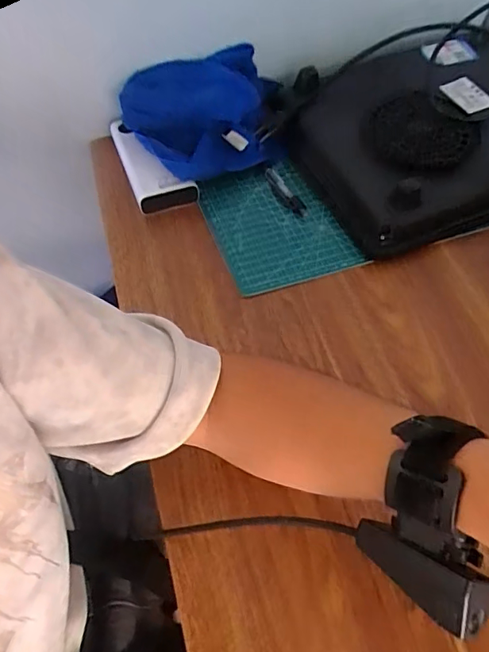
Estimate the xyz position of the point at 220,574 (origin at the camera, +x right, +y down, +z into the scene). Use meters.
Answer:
(-0.017, 0.176, 0.345)

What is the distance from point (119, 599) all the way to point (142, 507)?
0.085 m

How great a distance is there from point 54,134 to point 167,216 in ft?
1.001

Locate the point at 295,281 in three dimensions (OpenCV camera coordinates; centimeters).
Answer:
(5.2, -4.4, 49.2)

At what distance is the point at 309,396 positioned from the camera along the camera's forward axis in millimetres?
302

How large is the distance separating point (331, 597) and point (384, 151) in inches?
17.18

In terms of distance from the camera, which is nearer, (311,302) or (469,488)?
(469,488)

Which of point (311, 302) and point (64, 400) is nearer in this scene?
point (64, 400)

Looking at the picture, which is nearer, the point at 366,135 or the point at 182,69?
the point at 366,135

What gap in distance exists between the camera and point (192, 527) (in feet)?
1.135

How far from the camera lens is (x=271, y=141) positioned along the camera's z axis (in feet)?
1.943

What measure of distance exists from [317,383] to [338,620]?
0.555 ft

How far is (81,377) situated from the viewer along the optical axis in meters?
0.282

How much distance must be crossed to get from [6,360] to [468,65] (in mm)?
668

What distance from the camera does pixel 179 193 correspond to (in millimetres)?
547

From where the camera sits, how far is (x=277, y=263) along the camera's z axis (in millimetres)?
507

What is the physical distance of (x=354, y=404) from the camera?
0.287 m

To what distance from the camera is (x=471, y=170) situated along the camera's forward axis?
19.91 inches

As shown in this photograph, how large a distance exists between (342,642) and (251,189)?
17.76 inches

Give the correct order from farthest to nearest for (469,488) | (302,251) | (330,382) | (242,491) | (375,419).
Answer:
(302,251) → (242,491) → (330,382) → (375,419) → (469,488)

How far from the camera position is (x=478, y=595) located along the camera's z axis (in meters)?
0.235

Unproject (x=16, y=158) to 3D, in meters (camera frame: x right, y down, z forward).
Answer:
(-0.358, -0.263, 0.767)

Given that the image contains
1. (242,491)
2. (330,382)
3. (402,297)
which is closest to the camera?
(330,382)
